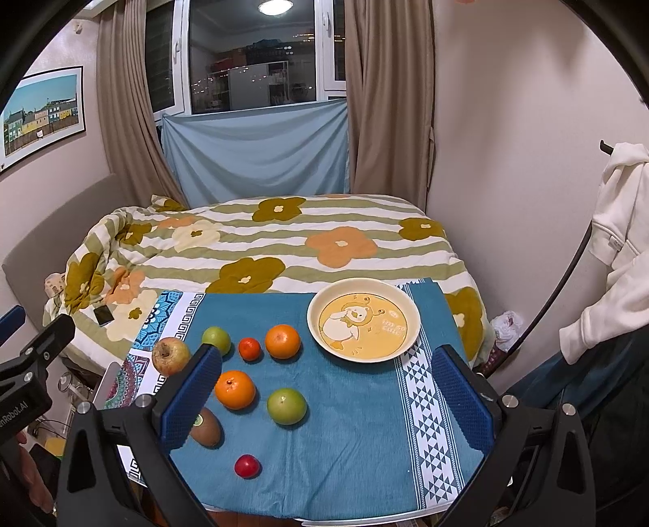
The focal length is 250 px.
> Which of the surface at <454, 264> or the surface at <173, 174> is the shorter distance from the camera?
The surface at <454, 264>
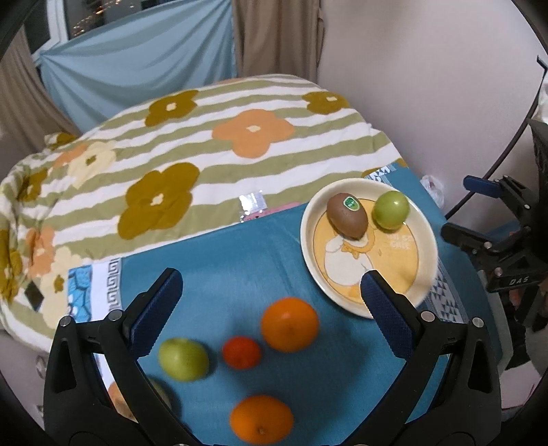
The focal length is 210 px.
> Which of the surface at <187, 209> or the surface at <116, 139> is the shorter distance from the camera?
The surface at <187, 209>
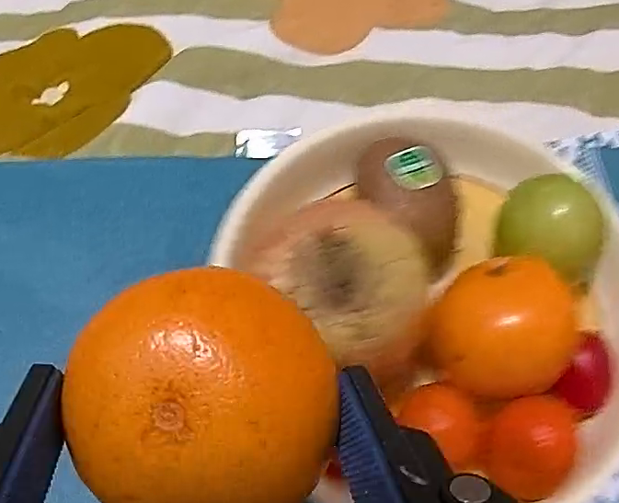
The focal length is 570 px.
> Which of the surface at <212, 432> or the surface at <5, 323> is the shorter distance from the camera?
The surface at <212, 432>
